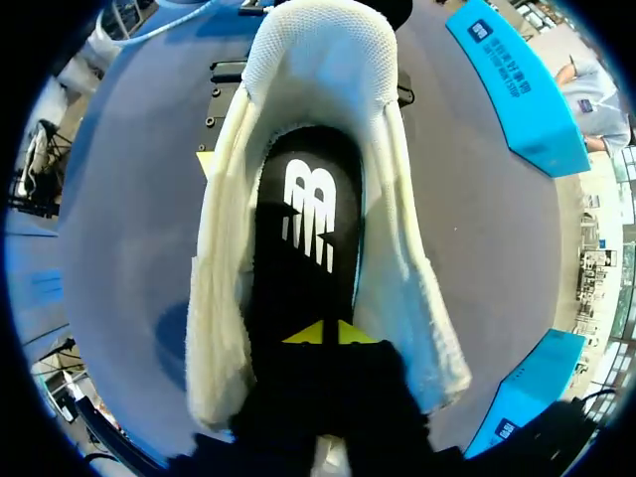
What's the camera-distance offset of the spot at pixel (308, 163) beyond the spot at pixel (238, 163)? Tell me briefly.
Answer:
About 4.4 cm further away.
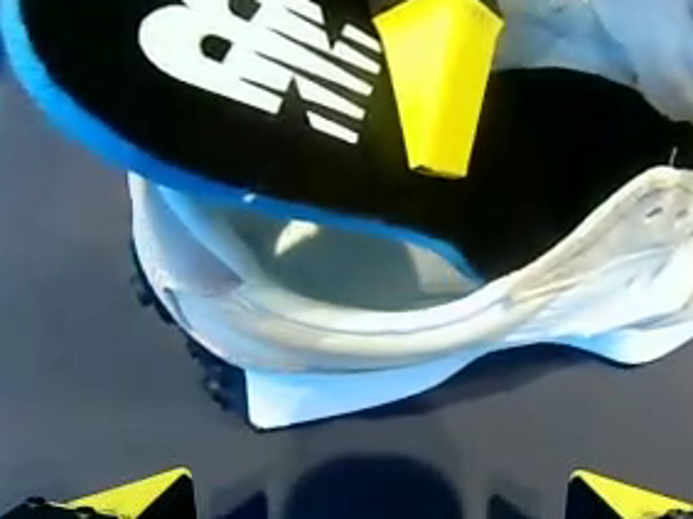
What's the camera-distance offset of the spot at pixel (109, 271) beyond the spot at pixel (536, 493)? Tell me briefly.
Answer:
About 4.7 cm further away.
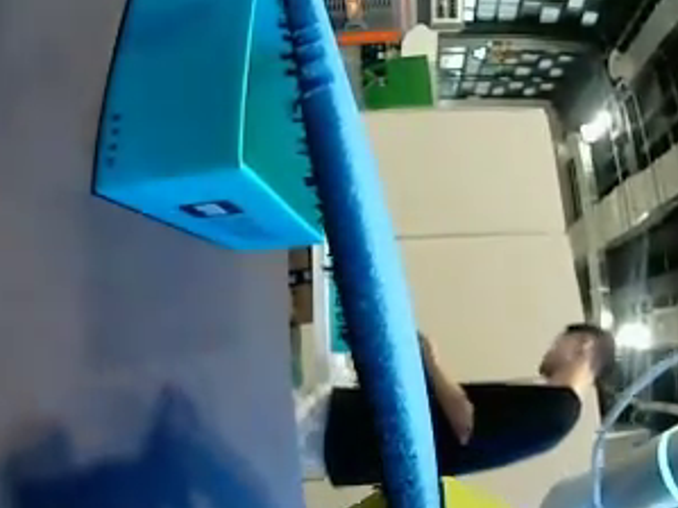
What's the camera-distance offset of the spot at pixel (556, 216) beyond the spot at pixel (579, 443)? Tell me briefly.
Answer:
About 51.4 cm further away.
